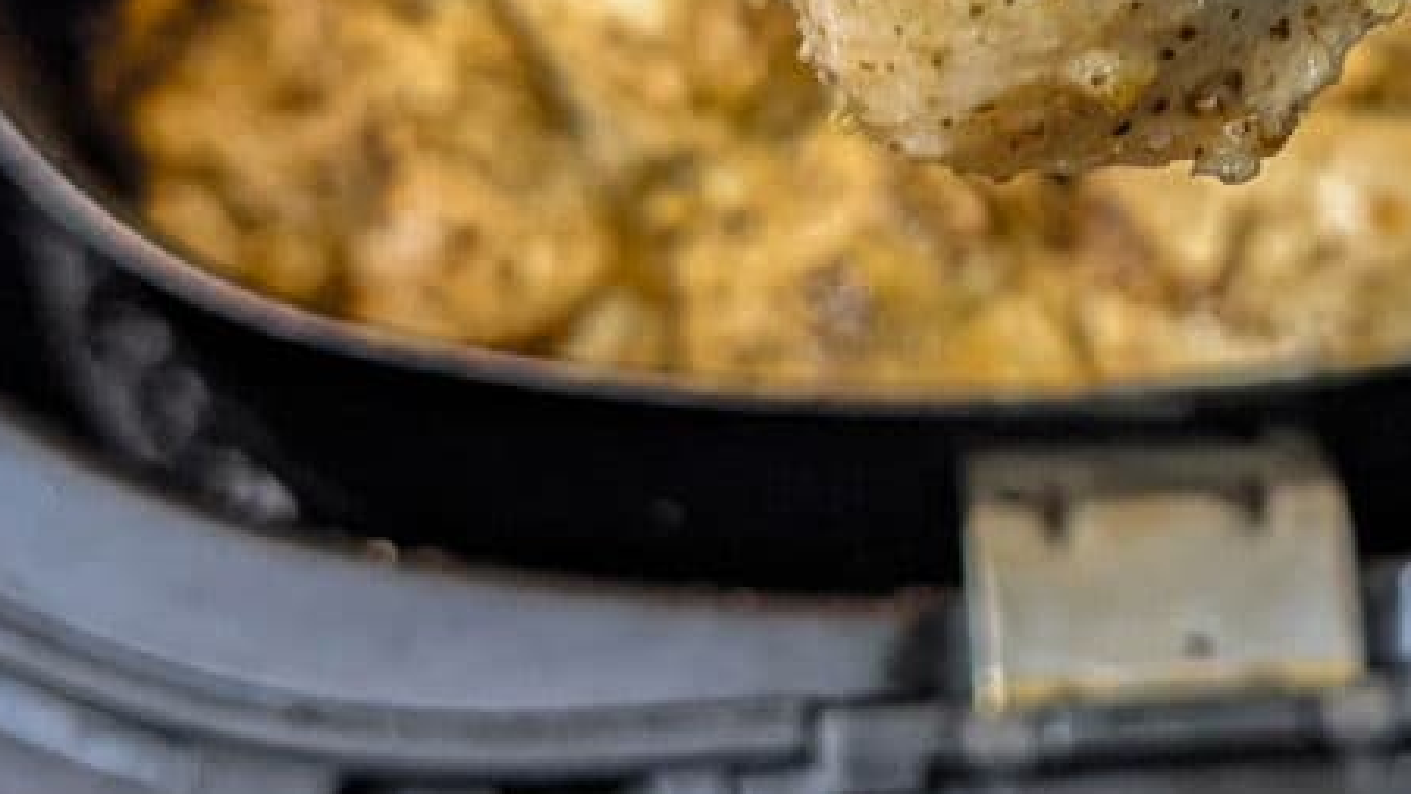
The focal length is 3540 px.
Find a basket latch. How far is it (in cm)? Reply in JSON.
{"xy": [1158, 572], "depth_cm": 24.5}
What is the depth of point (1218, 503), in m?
0.250
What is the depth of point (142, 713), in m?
0.245
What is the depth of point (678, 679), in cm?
24.7
